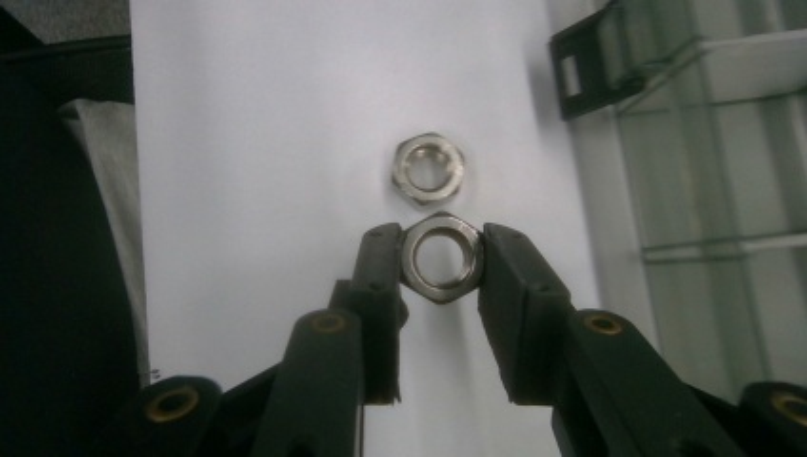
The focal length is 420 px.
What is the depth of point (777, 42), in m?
0.10
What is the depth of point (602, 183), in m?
0.14
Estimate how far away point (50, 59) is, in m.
0.28
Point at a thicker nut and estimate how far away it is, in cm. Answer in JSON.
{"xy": [427, 145], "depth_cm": 12.6}
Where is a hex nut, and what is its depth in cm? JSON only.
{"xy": [440, 223], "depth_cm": 8.8}
